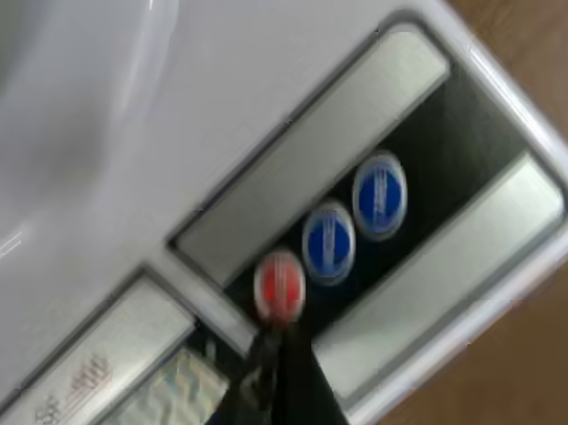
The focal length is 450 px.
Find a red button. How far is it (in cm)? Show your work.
Position in the image: (278, 286)
Edges: (254, 287), (304, 287)
Apparent size = 304 - 254 = 50 px
True size ≈ 1.1 cm
Distance from the camera = focal length * true size / apparent size = 450 * 1.1 / 50 = 9.9 cm
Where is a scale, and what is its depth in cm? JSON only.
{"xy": [303, 27], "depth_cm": 8.8}
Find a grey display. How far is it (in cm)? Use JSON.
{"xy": [172, 406], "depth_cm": 10.2}
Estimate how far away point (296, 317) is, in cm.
9.8
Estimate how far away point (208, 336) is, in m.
0.10
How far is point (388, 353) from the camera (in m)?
0.10
